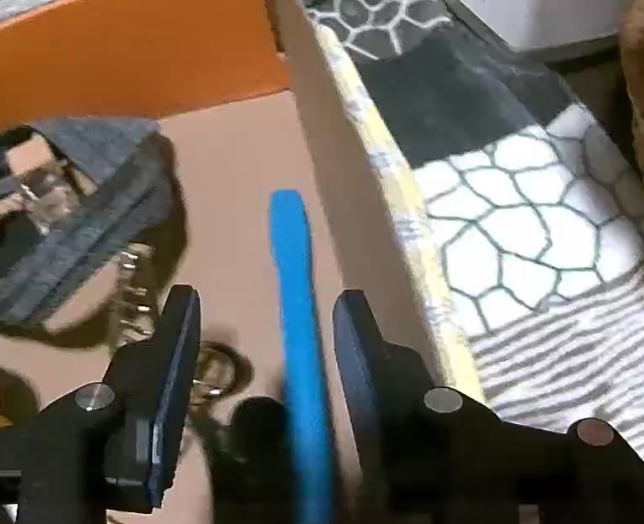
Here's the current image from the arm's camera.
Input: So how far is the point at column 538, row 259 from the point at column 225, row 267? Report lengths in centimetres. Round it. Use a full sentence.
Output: From the point at column 538, row 259 to the point at column 225, row 267 it is 14 centimeters.
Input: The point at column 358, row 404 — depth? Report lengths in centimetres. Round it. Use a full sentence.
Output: From where the picture was taken, the point at column 358, row 404 is about 10 centimeters away.
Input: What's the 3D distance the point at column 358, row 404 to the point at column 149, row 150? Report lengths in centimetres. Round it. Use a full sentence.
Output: The point at column 149, row 150 lies at a distance from the point at column 358, row 404 of about 17 centimeters.
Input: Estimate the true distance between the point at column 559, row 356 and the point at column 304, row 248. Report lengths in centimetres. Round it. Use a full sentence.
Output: Going straight from the point at column 559, row 356 to the point at column 304, row 248 covers 12 centimeters.
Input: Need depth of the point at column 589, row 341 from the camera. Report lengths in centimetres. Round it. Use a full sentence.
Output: The camera depth at the point at column 589, row 341 is 20 centimeters.
